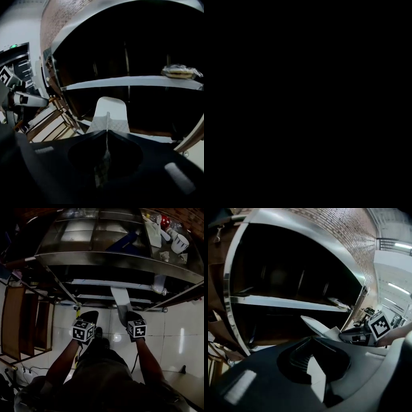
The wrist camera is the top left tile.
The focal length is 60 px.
Q: I'd like to know the distance between the spot at x=155, y=84 and the spot at x=66, y=128. (Unit: mm) Number only.
A: 1386
Q: I'd like to know the distance between the spot at x=126, y=84 and the shelf near x=122, y=82. (Unit: mm) Number only.
A: 16
Q: I'd like to know the distance between the spot at x=143, y=83 and the spot at x=98, y=104. (Unit: mm) Number only.
A: 160
Q: I'd like to know the distance between the spot at x=86, y=117 and the spot at x=99, y=105. (Unit: mm) Number only.
A: 346
Q: Given the shelf near x=122, y=82 and the spot at x=155, y=84, return the one farther from the camera.
A: shelf near x=122, y=82
Q: how far away is the spot at x=126, y=84 from the camera in this shot
(Unit: mm) Number only.
A: 168
Q: For this photo, is the spot at x=99, y=105 or the spot at x=143, y=83 closer to the camera?
A: spot at x=143, y=83
